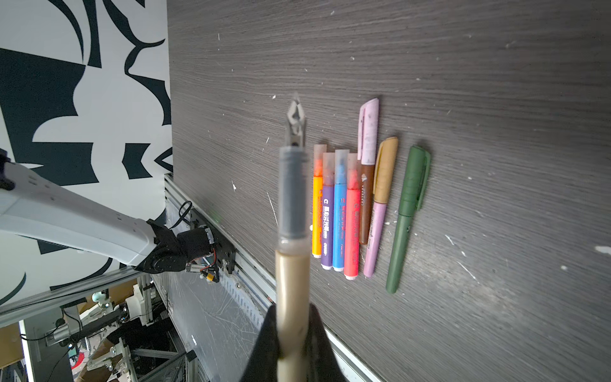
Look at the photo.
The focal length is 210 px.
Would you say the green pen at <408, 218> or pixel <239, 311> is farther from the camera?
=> pixel <239, 311>
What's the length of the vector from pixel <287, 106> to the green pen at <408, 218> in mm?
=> 197
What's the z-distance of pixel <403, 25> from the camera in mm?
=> 184
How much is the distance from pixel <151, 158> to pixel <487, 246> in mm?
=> 763
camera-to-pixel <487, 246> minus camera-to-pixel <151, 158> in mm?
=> -478
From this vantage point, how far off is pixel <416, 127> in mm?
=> 188
